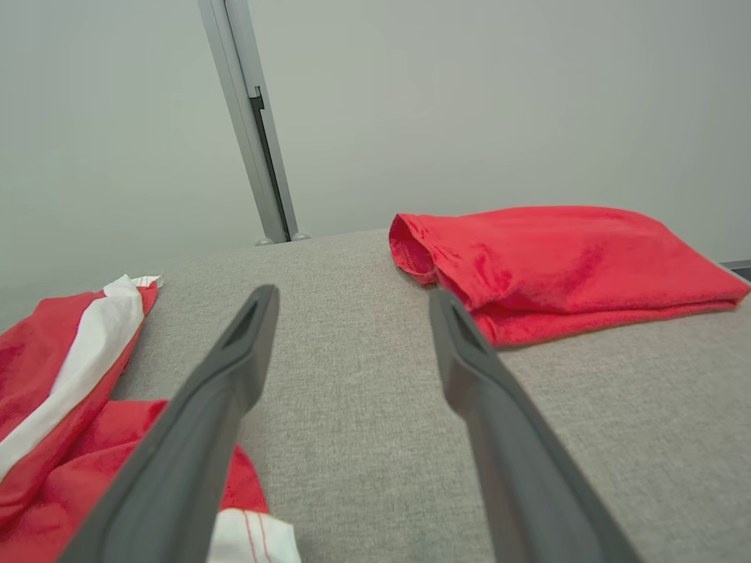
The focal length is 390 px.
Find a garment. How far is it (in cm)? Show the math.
Location: (557, 272)
Edge pixels: (418, 282), (715, 264)
Size in the image = sqrt((715 - 418)**2 + (282 - 264)**2) = 298 px
Real size ~ 21.0 cm
Depth = focal length * real size / size in the image = 390 * 21.0 / 298 = 27.5 cm
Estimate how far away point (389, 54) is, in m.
0.588
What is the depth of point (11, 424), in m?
0.201
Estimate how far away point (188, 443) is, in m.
0.064
